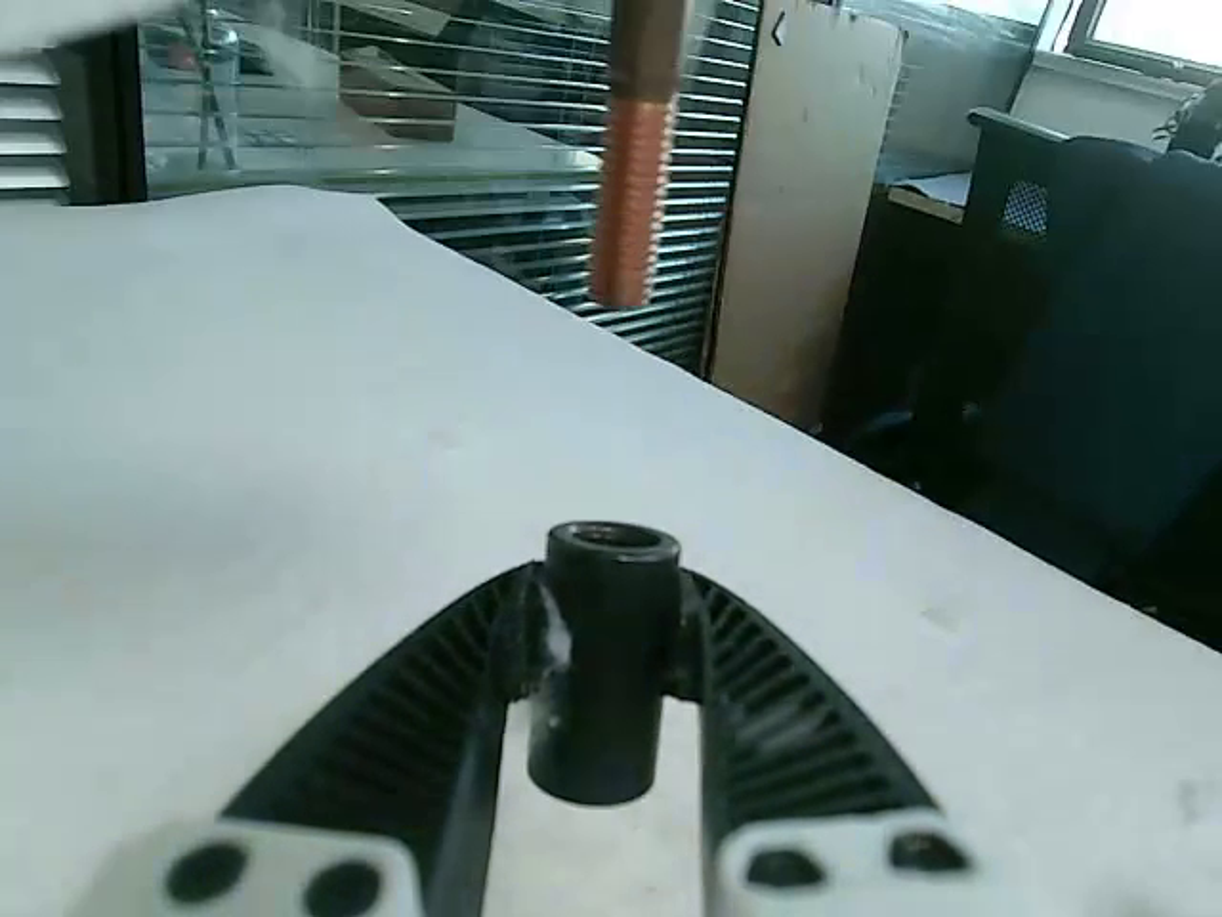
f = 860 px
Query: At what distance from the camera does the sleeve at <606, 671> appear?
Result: 12.0 cm
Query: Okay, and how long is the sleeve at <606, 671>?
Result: 4.1 cm
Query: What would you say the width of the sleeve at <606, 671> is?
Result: 1.9 cm
